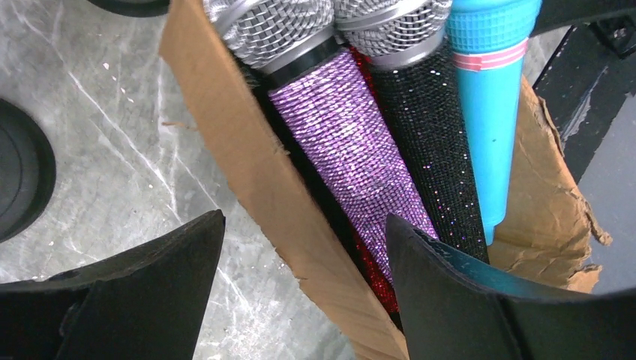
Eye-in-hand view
Q: Does the black glitter microphone seen at (394,29) lie left or right of the jaws?
a: right
b: left
A: a
Q: How far left or right of the fingertips is the teal microphone seen at (491,24)?
a: right: 8 centimeters
b: left: 8 centimeters
A: a
Q: What forward advance puts the fingertips level with the teal microphone seen at (491,24)?
a: 13 centimeters
b: 7 centimeters
A: b
Q: Along the gripper's forward direction, how far do the fingertips have left to the purple glitter microphone seen at (277,33)?
a: 2 centimeters
b: 4 centimeters
c: 7 centimeters
d: 14 centimeters
A: b
Q: Sideways adjustment for the purple glitter microphone seen at (277,33)? No need to be exact.
A: Left: 1 centimeter.
Q: The black glitter microphone seen at (394,29) — how far ahead of the fingertips along the approach axis?
a: 8 centimeters
b: 5 centimeters
c: 3 centimeters
A: b
